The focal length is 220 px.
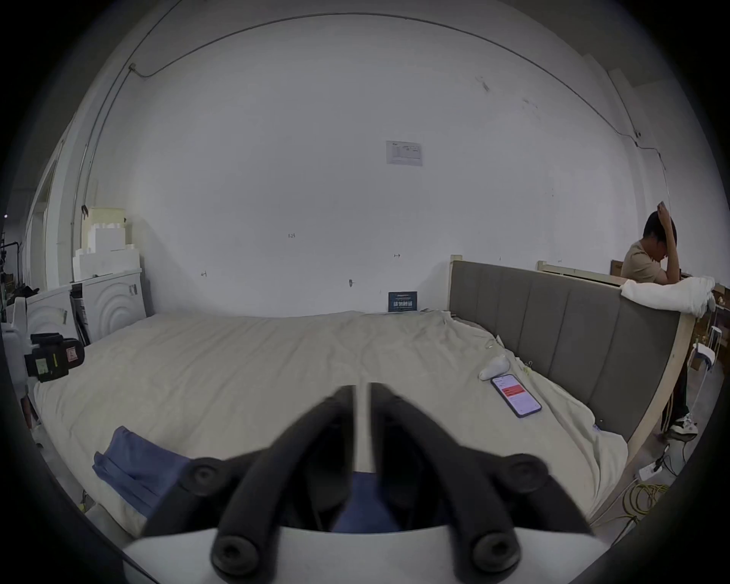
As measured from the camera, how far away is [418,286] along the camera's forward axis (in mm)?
1272

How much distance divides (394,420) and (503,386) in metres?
0.575

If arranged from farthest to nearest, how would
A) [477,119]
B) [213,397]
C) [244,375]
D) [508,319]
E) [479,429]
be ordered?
[477,119] → [508,319] → [244,375] → [213,397] → [479,429]

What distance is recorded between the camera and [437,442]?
5.6cm

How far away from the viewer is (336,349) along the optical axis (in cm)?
76.4

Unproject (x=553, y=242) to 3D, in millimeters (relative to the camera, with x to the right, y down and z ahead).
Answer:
(1522, -407, 1288)

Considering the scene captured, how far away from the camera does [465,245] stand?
49.04 inches

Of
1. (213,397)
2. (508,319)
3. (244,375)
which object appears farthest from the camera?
(508,319)

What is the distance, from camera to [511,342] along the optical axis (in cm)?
62.3

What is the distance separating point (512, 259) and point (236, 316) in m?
1.905

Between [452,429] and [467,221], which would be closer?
[452,429]

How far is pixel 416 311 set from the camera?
1.295 meters

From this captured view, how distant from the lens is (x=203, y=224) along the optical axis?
3.639 ft

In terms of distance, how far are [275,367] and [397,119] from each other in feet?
4.864

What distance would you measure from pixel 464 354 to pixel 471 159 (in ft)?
4.078

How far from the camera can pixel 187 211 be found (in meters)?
1.079

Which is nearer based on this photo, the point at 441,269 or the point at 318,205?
the point at 318,205

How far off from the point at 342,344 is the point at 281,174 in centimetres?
102.9

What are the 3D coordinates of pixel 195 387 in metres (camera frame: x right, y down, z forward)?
(-0.488, 0.272, 0.456)

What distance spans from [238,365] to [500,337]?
923 mm

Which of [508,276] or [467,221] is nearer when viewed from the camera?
[508,276]

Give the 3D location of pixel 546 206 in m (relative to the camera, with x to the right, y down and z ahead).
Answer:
(1.437, -0.686, 1.230)

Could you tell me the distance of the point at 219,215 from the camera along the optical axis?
3.644 feet
